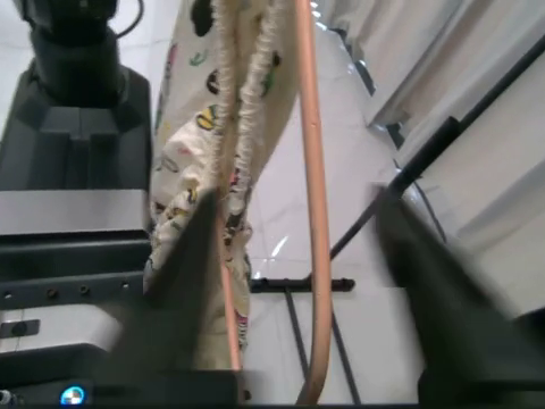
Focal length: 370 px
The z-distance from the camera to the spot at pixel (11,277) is 327 millimeters.
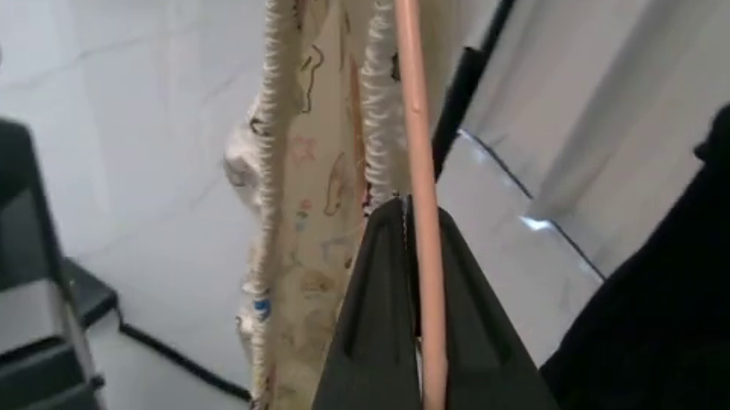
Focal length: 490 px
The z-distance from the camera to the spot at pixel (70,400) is 331 millimeters.
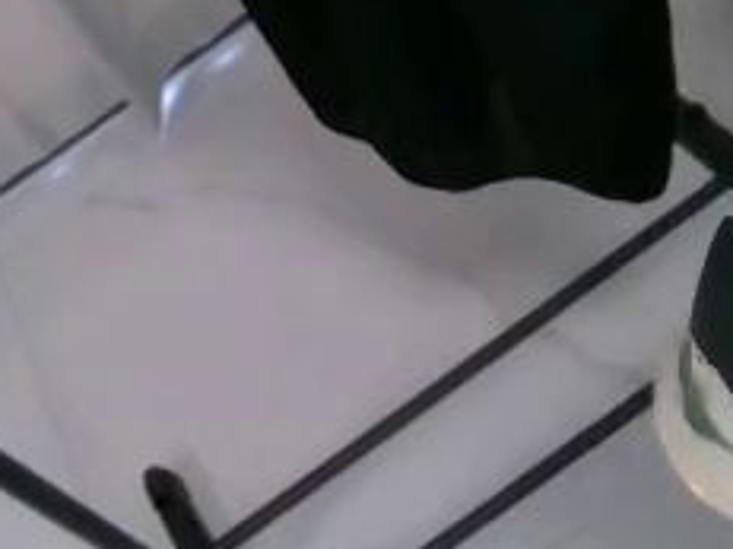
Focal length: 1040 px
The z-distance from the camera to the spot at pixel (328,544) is 1096 millimeters.
